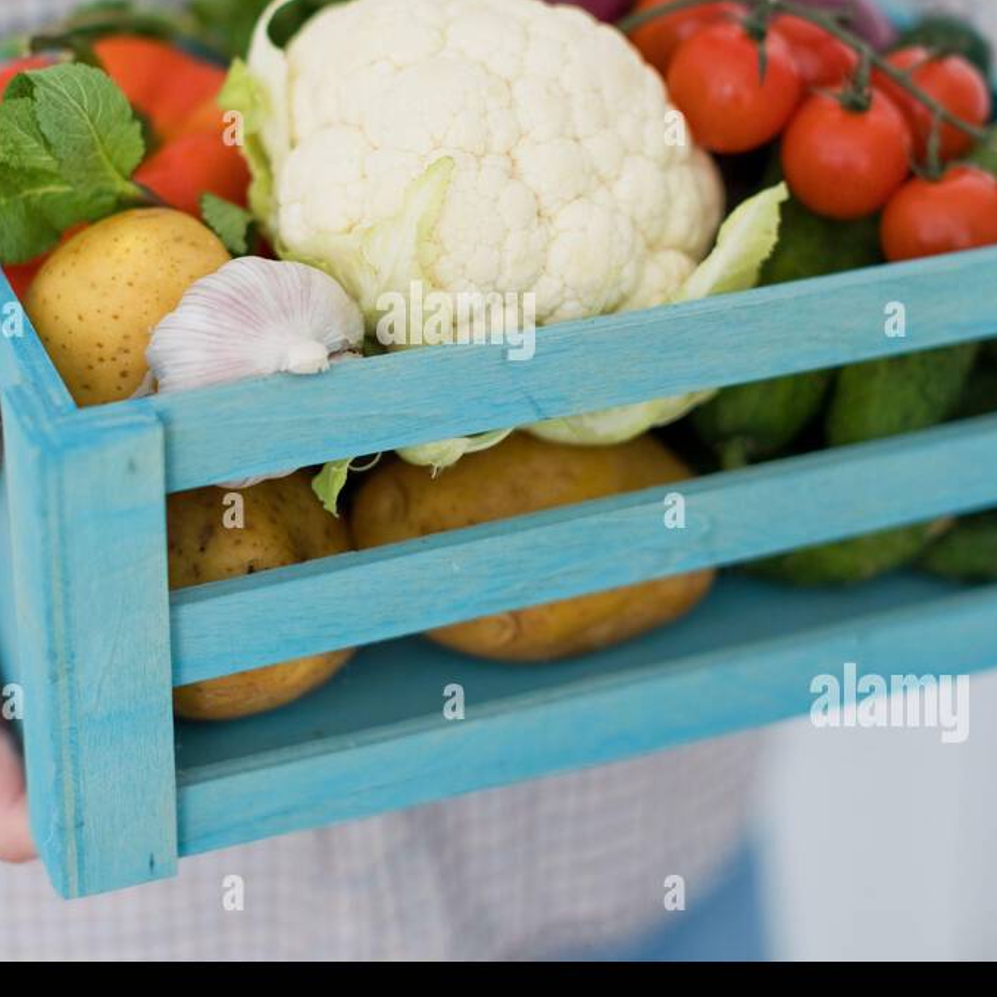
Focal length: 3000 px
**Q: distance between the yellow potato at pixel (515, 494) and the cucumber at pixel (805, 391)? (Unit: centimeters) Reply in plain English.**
The segment joining the yellow potato at pixel (515, 494) and the cucumber at pixel (805, 391) has a length of 8.8 cm.

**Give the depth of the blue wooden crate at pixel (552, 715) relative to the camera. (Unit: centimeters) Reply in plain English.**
Relative to the camera, the blue wooden crate at pixel (552, 715) sits at a depth of 80.7 cm.

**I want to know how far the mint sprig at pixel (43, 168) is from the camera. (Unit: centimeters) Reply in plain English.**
In this image, the depth of the mint sprig at pixel (43, 168) is roughly 77.1 cm.

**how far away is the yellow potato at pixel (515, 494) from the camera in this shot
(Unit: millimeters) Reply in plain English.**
In camera coordinates, the yellow potato at pixel (515, 494) has a depth of 794 mm.

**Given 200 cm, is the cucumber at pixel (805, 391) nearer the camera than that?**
Yes.

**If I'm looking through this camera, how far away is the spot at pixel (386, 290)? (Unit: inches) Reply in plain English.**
The z-distance from the camera to the spot at pixel (386, 290) is 29.9 in.

